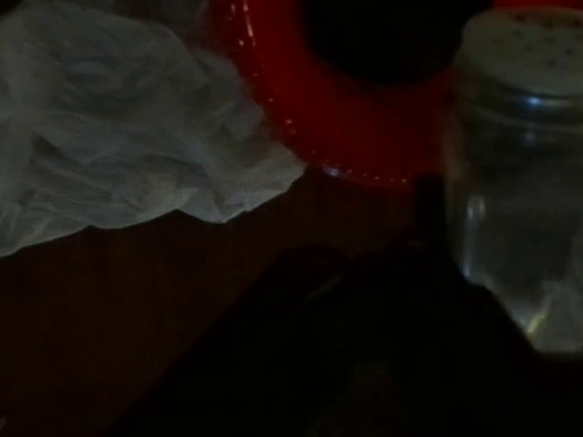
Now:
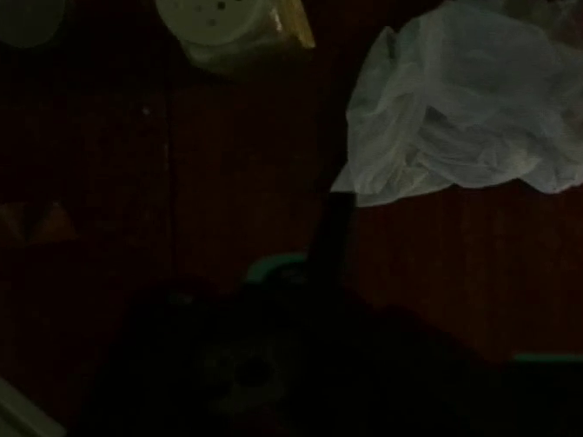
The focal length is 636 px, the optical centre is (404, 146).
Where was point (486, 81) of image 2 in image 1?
[106, 102]
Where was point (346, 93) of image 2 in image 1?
out of view
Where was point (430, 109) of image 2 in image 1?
[38, 139]
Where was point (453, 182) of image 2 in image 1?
[87, 224]
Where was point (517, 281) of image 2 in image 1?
[192, 317]
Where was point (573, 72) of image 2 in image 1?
[222, 84]
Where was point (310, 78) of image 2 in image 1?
out of view
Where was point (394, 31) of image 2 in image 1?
out of view
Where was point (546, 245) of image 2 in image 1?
[223, 276]
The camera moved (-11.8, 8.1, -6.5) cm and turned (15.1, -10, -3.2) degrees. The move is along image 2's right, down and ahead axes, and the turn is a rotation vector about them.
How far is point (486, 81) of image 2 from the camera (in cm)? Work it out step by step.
Same point in image 1: (106, 102)
Lens distortion: small
With the camera's turn undone = (106, 102) rotated by (-15.1, 10, 3.2) degrees = (228, 256)
Disparity in x = 228 - 486 = -258 px
Pixels from centre = 228 - 404 = -176 px
Depth = (focal length * move right - pixels from centre * move ahead) / disparity = (636 * (-11.8) - (-176) * (-6.5)) / (-258) = (-7504.8 - 1144) / (-258) = -8648.8 / (-258) = 33.5 cm
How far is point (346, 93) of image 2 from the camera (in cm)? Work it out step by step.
Same point in image 1: out of view, so can't triangulate
Depth ≈ 34.5 cm
